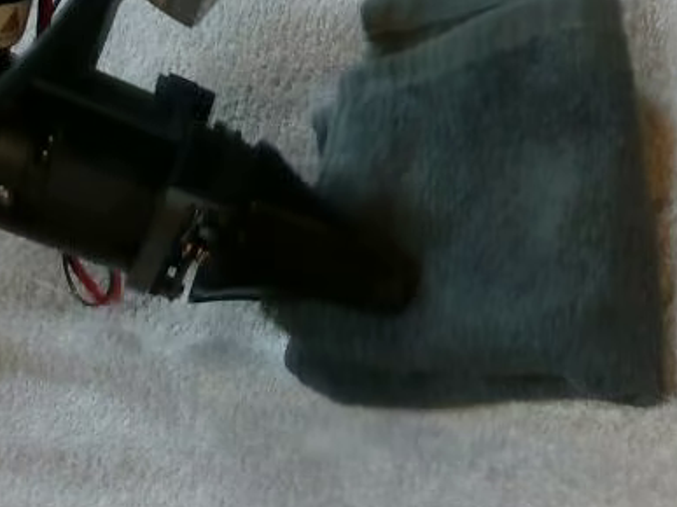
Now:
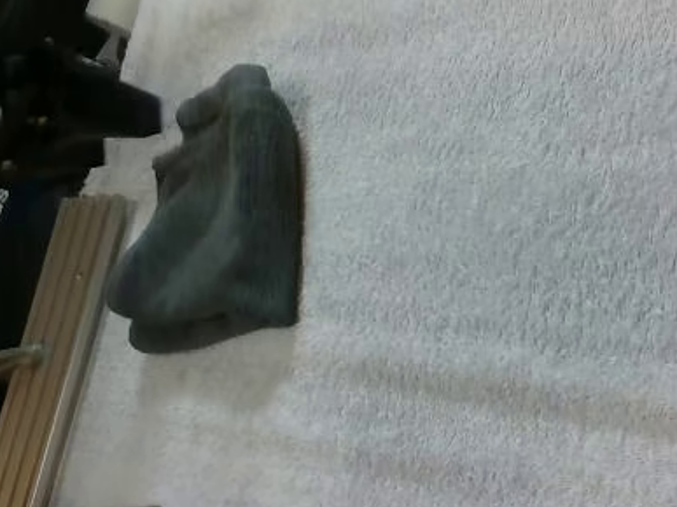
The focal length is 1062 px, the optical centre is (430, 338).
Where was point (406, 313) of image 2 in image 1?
[3, 288]
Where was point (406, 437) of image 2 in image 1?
[1, 423]
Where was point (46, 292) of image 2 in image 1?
out of view
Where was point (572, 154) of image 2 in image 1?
hidden
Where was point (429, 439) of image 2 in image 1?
[27, 424]
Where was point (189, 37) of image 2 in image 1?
out of view
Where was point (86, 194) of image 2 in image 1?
out of view
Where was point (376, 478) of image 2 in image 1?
out of view
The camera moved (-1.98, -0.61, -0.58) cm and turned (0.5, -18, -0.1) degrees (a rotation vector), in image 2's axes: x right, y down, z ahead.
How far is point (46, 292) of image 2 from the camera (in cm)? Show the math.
Same point in image 1: out of view, so can't triangulate
Estimated depth ≈ 73.9 cm
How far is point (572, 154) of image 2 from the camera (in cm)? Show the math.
Same point in image 1: hidden, so can't triangulate
Estimated depth ≈ 44.1 cm
